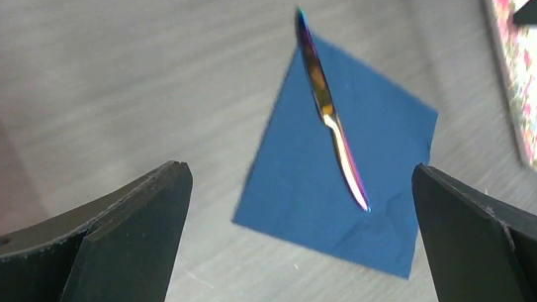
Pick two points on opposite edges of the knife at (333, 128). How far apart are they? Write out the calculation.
Physical span ≈ 20.3 cm
Edges: (295, 18), (360, 207)
Span in the image = √((360 - 295)² + (207 - 18)²) = 200 px
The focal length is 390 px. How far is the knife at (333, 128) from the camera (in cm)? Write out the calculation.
Distance = focal length · physical span / span in the image = 390 · 20.3 / 200 = 39.6 cm
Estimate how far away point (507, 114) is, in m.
0.544
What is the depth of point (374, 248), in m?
0.405
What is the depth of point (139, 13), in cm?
31.7
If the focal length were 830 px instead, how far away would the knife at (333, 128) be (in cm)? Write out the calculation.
Distance = focal length · physical span / span in the image = 830 · 20.3 / 200 = 84.2 cm
